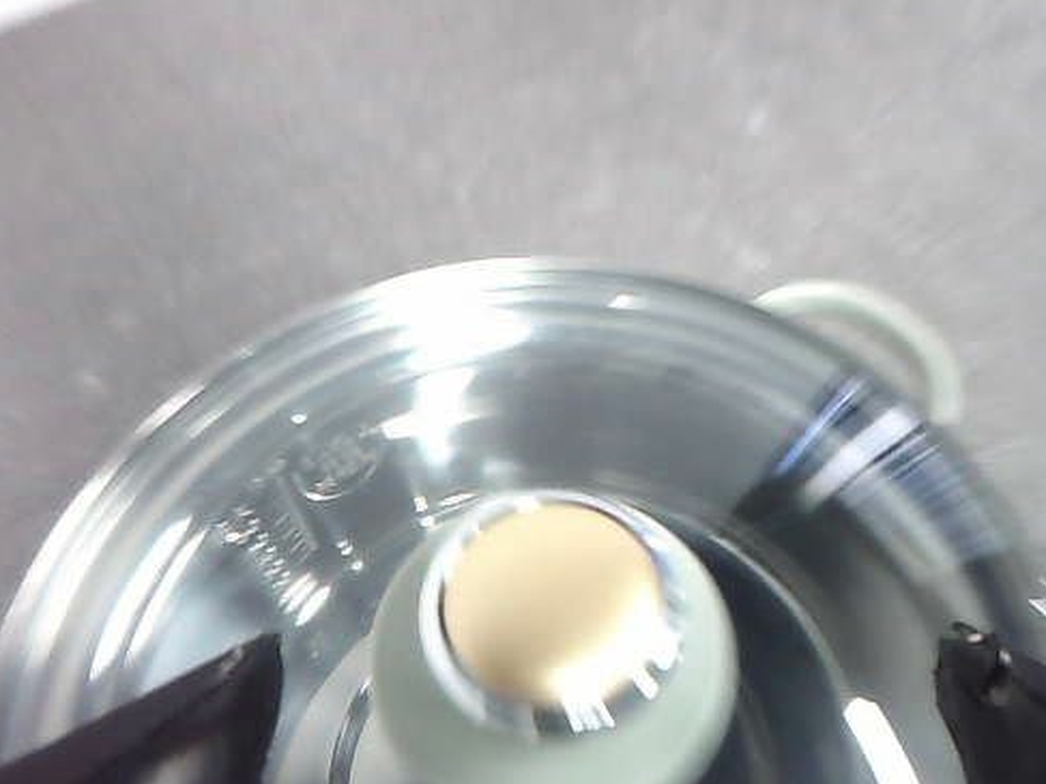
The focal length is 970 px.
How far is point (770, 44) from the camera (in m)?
0.534
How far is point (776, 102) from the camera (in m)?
0.513
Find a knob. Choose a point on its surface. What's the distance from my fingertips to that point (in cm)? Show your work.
Where the fingertips would meet: at (614, 660), depth ≈ 13.3 cm
Knob: at (553, 651), depth ≈ 16.9 cm
Ahead = object depth − fingertip depth = 16.9 − 13.3 = 3.6 cm
Right of the fingertips ≈ -1.1 cm
Down from the fingertips ≈ 0.6 cm
Distance = √(ahead² + right² + down²) = √(3.6² + (-1.1)² + 0.6²) = 3.8 cm
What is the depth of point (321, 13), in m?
0.529
